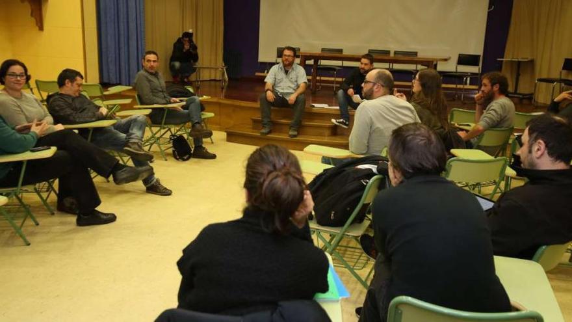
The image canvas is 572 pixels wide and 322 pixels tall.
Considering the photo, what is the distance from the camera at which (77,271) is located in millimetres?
2695

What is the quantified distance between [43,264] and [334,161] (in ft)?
6.57

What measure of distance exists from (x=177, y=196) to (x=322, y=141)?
2364 mm

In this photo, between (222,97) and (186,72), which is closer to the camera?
(222,97)

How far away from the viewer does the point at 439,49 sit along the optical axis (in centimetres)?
1002

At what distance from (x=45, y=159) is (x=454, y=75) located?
7688mm

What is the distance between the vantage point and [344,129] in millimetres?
6461

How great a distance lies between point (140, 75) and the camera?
5219mm

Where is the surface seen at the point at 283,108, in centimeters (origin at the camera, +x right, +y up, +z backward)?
(-4, 72, -644)

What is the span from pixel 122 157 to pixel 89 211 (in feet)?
4.70

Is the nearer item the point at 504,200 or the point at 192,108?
the point at 504,200

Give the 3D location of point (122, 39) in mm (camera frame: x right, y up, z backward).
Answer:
(-2570, 1911, -7457)

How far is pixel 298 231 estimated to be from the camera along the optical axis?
1.38 m

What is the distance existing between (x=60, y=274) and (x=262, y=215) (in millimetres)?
1885

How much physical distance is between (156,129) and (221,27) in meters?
4.98

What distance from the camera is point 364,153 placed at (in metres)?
3.24

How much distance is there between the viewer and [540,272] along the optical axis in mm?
1811

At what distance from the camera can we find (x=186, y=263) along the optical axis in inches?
51.9

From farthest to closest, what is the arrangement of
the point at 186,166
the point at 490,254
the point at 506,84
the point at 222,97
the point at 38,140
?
the point at 222,97 → the point at 186,166 → the point at 506,84 → the point at 38,140 → the point at 490,254

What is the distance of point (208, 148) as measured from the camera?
588 centimetres

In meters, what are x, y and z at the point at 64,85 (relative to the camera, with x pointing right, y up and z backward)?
(-1.84, 0.63, -3.95)

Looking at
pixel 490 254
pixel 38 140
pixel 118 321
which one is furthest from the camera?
pixel 38 140

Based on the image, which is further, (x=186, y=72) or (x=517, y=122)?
(x=186, y=72)
